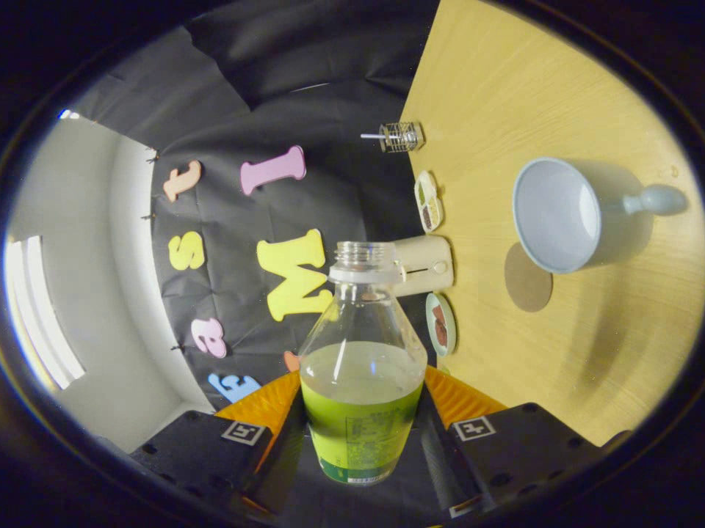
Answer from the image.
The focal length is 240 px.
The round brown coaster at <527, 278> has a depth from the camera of 28 centimeters.
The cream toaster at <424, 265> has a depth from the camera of 51 centimeters.
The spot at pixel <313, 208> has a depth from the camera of 79 centimeters.
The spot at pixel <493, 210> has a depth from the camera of 34 centimeters.
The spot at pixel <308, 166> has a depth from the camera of 76 centimeters.
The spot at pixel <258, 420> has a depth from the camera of 7 centimeters.
